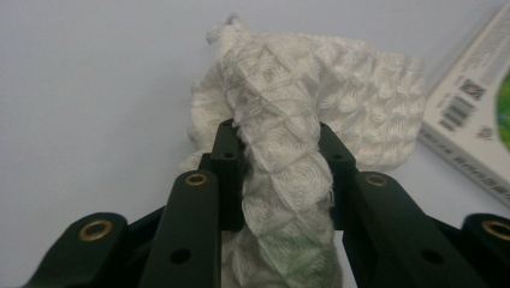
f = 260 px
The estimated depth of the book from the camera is 16.4 centimeters.
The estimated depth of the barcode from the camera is 16.9 centimeters.
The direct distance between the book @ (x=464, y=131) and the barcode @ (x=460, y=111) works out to 1.5 centimeters.
